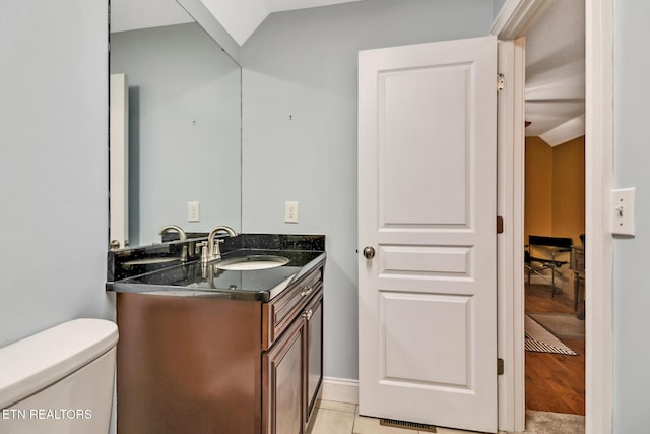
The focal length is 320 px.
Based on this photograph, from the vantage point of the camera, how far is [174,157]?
1564mm

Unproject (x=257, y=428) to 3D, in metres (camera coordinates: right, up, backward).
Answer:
(-0.22, -0.70, -1.06)

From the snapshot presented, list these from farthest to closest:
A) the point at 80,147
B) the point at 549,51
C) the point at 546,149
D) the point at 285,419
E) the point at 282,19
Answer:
the point at 546,149 → the point at 549,51 → the point at 282,19 → the point at 285,419 → the point at 80,147

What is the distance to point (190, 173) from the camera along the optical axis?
1.69 m

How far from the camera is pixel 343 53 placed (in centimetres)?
195

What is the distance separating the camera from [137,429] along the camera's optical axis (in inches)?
45.6

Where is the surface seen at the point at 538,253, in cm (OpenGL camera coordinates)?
(374, -64, -561)

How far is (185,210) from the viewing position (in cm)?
164

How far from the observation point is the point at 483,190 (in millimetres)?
1651

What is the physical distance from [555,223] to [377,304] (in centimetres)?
565

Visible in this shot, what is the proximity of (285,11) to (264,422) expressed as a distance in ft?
7.20

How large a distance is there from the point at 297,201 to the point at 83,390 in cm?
139

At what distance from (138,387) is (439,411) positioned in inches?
57.2

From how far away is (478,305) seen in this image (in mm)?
1670

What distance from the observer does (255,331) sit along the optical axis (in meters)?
1.07

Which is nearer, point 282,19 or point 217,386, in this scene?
point 217,386

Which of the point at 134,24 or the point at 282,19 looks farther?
the point at 282,19

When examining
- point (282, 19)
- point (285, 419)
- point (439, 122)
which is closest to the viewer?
point (285, 419)

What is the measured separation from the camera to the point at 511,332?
5.49ft

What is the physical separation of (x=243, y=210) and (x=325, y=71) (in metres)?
1.01

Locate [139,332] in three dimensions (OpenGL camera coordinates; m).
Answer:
(-0.67, -0.42, -1.16)

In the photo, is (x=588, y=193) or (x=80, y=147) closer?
(x=588, y=193)

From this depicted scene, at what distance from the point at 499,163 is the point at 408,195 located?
0.49 meters
